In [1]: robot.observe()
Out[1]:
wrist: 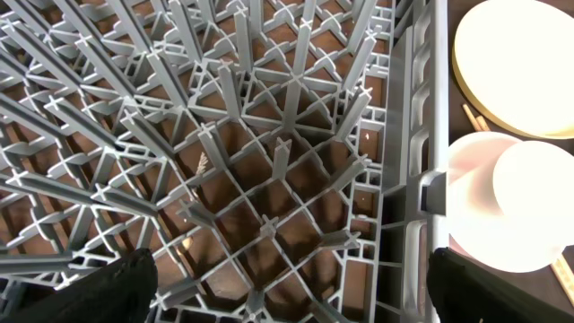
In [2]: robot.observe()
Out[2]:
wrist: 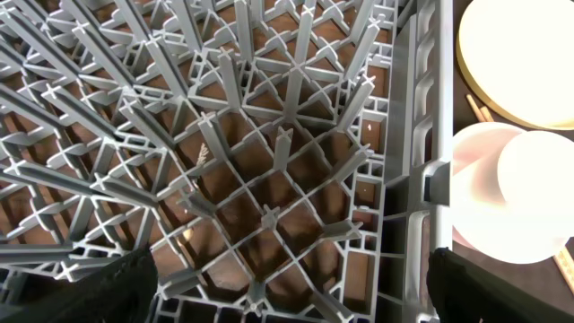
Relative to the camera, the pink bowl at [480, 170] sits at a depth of 22.5 cm.
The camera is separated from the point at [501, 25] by 33.6 cm.
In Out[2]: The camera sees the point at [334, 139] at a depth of 28.7 cm.
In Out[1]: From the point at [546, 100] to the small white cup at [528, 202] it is 19.8 cm.
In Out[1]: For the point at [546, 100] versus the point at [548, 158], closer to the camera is the point at [548, 158].
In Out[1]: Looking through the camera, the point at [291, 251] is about 26.4 cm away.
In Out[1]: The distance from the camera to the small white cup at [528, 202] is 20.1 cm.
